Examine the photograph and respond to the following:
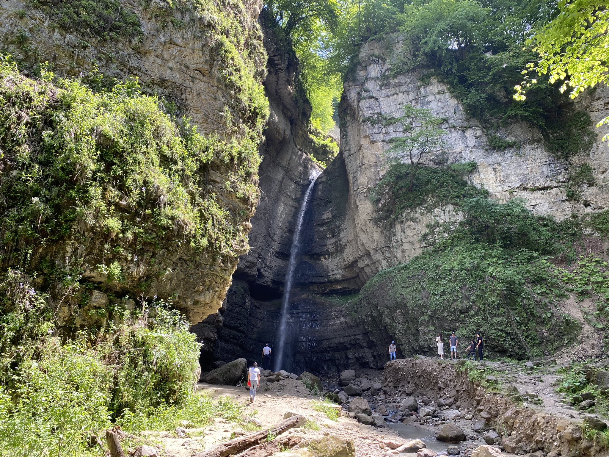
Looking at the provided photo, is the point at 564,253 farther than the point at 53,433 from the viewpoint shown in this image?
Yes

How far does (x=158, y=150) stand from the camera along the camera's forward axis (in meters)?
10.2

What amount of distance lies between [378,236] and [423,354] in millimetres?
7038

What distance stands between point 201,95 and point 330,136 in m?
22.3

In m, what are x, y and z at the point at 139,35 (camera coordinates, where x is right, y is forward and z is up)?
(-4.96, 11.34, 5.81)

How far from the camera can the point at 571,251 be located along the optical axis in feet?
52.9

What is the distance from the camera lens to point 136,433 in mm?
6727

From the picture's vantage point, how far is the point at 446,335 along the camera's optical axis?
15.8 m

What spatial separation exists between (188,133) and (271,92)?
1340 centimetres

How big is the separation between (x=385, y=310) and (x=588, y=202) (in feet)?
34.5

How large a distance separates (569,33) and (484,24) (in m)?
17.8

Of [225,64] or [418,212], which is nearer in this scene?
[225,64]

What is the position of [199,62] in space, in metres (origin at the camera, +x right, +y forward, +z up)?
(-3.42, 12.24, 5.39)

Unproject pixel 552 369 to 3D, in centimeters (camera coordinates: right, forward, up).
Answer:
(762, 1158, -434)

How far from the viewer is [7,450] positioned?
14.9 ft

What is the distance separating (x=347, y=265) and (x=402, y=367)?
28.4 ft

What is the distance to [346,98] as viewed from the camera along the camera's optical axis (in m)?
25.7

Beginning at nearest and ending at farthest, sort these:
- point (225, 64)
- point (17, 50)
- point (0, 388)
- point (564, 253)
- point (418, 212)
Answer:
point (0, 388)
point (17, 50)
point (225, 64)
point (564, 253)
point (418, 212)

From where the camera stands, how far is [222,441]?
6.36 metres

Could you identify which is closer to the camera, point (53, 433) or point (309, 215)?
point (53, 433)

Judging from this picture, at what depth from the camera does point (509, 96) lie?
2089 centimetres

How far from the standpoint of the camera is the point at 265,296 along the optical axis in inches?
925

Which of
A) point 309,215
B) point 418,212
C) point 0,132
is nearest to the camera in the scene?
point 0,132
